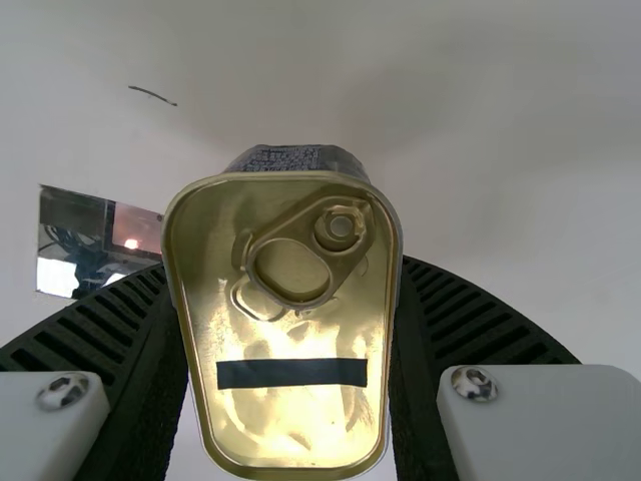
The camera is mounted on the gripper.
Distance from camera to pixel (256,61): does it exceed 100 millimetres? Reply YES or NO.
YES
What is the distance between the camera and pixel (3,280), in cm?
That's 21.7 centimetres.
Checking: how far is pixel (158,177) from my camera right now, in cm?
That's 19.9 centimetres.
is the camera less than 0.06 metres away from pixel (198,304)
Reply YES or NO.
NO
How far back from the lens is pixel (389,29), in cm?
Roughly 17.7 centimetres.
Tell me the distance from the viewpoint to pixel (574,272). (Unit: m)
The depth is 0.205 metres.
